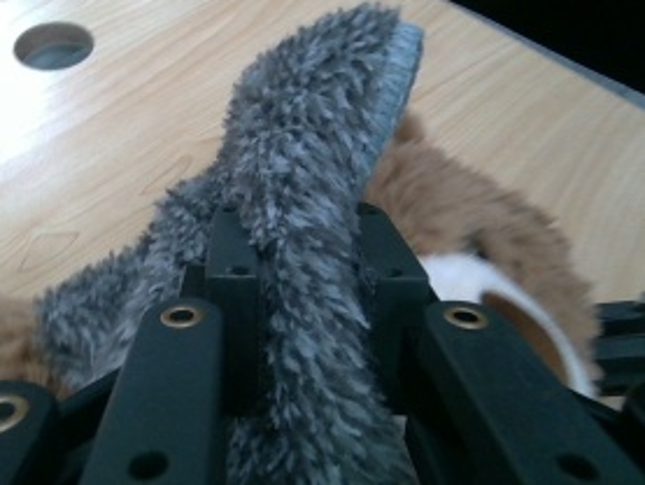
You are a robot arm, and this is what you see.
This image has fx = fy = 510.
Which is farther from the spot the photo was taken from, the spot at pixel (x=611, y=166) or the spot at pixel (x=271, y=183)?
The spot at pixel (x=611, y=166)
Please report the distance between the lens and the spot at pixel (x=292, y=190). A rough figure will do. Spell it out.
Ten centimetres
Estimate the camera's range to the spot at pixel (x=66, y=64). A rough figure will do. Spell it out.
Thirty centimetres
Quick check: how far is the spot at pixel (x=203, y=364) from the spot at pixel (x=271, y=183)? A rough figure will do. Spell it out.
Four centimetres
Compute the depth of the spot at pixel (x=247, y=327) in camera coordinates. A rough figure will do. Spell it out.
Eight centimetres
Depth reading at the spot at pixel (x=278, y=280)? A rough figure will do. Spell it out.
Nine centimetres
Please report the distance between the lens and the spot at pixel (x=203, y=364). A rough figure will do. Spell it out.
Six centimetres
